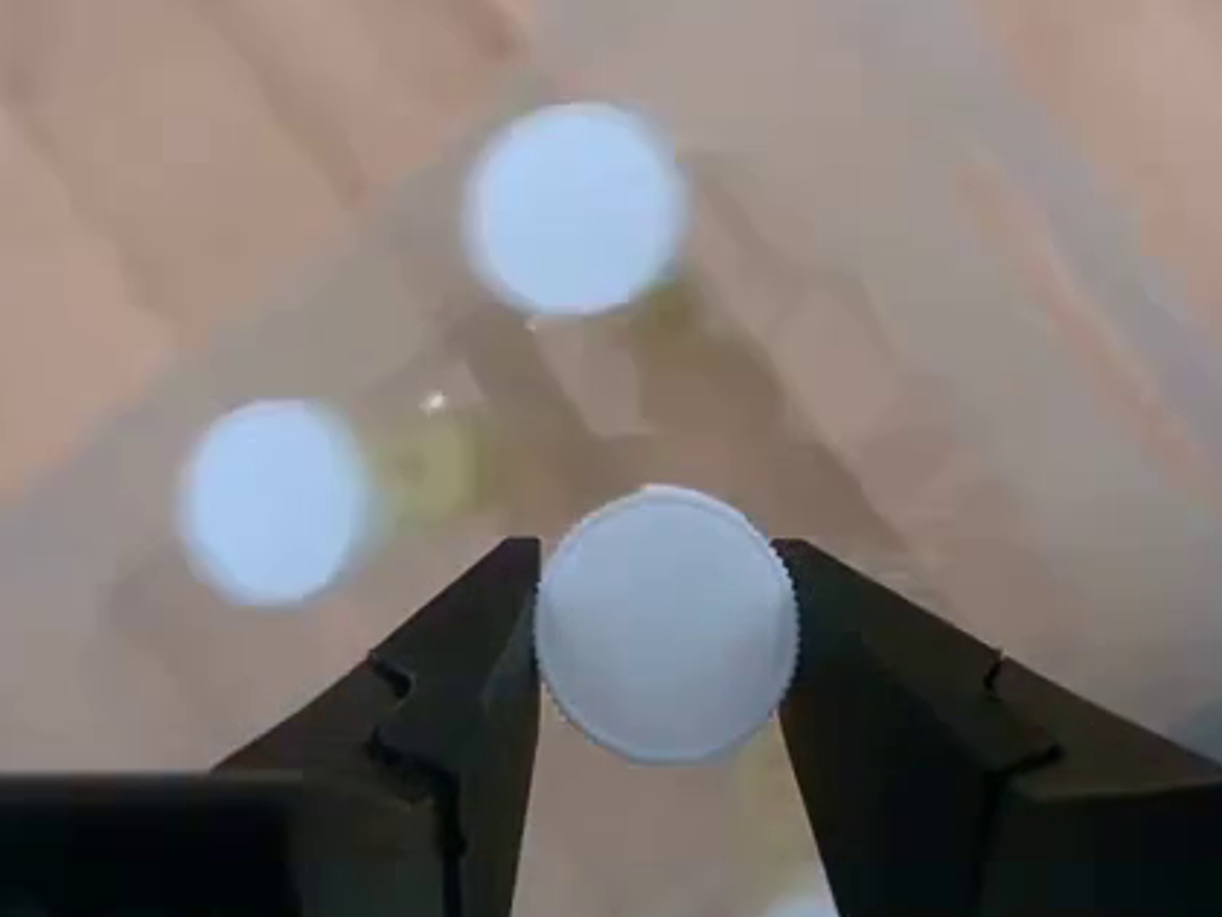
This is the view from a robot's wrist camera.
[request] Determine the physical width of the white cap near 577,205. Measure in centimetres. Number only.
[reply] 2.7
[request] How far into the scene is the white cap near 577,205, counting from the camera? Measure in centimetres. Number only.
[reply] 11.4
